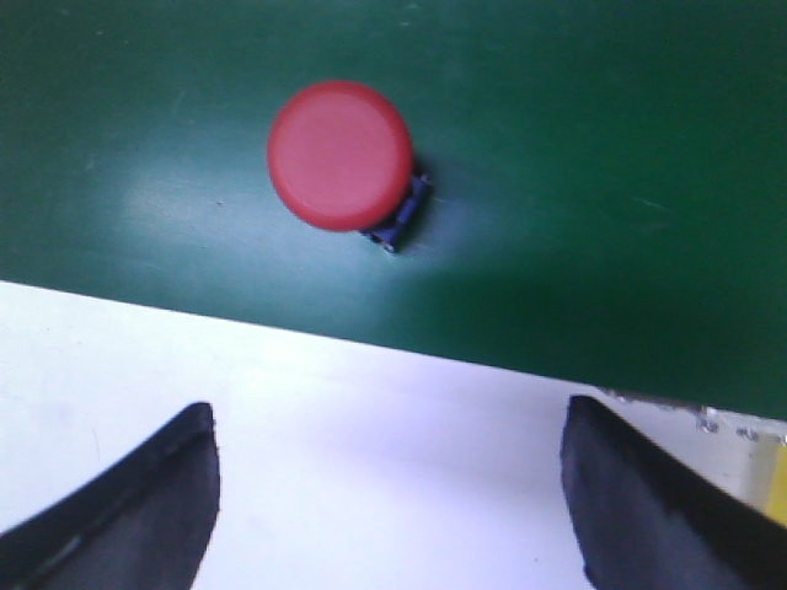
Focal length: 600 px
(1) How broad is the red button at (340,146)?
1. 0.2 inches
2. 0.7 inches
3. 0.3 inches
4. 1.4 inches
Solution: 4.
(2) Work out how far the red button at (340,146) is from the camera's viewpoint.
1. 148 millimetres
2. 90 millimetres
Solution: 1.
